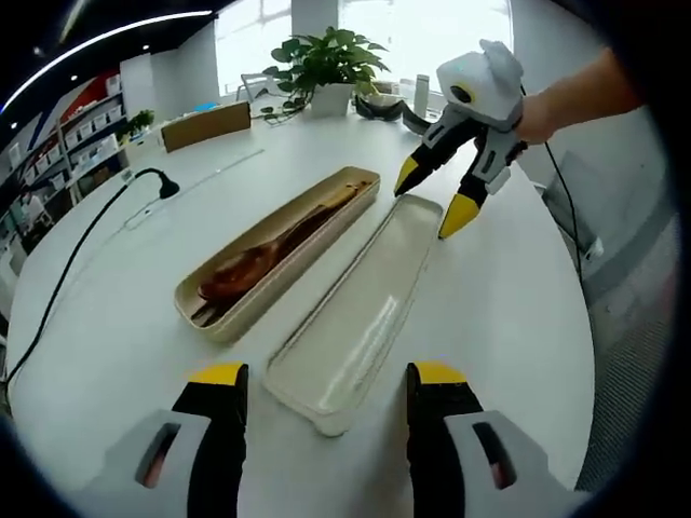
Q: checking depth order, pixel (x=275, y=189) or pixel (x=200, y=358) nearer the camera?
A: pixel (x=200, y=358)
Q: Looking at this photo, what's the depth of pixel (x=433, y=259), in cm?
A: 18.6 centimetres
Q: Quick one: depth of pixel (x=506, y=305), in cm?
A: 15.0 centimetres
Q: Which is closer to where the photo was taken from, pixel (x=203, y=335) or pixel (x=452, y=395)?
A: pixel (x=452, y=395)
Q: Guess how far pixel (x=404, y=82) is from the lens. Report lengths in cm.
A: 129.6 centimetres
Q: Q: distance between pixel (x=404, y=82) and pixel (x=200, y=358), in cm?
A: 194.7 centimetres
